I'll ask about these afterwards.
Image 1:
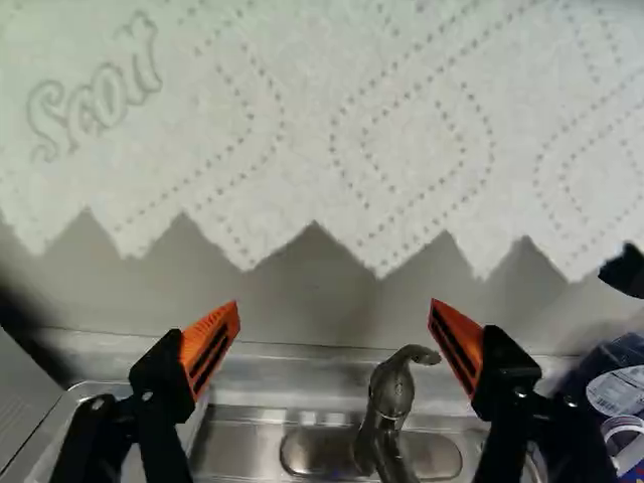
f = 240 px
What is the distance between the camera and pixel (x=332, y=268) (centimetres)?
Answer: 30.7
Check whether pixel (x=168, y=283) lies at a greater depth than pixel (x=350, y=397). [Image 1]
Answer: No.
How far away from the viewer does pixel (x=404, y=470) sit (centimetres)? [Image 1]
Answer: 20.9
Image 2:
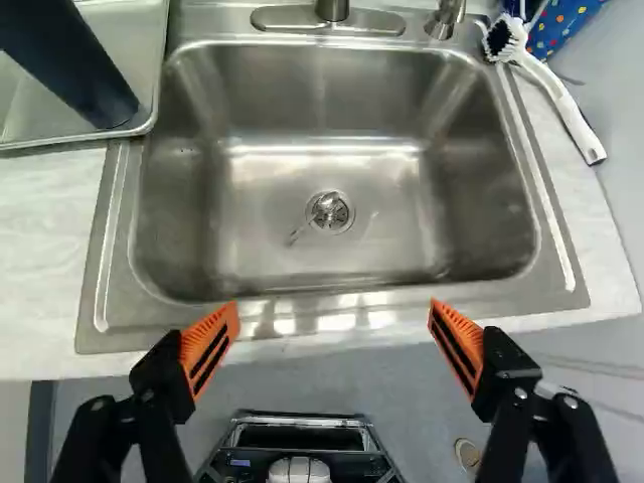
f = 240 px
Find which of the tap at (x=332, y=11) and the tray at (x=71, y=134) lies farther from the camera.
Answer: tap
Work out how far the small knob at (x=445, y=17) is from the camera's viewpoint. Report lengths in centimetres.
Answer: 39.8
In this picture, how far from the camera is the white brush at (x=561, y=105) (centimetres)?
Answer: 39.4
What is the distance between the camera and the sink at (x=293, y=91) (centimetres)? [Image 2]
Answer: 46.3
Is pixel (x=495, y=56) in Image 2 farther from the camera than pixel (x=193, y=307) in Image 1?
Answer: Yes.
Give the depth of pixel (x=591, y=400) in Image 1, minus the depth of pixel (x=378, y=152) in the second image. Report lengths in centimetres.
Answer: -25.8
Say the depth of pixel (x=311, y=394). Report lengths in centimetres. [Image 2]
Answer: 105.7
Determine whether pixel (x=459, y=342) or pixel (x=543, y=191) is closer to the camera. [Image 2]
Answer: pixel (x=459, y=342)
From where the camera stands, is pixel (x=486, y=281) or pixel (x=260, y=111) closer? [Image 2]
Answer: pixel (x=486, y=281)
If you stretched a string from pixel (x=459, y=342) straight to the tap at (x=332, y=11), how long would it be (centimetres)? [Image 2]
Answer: 49.6
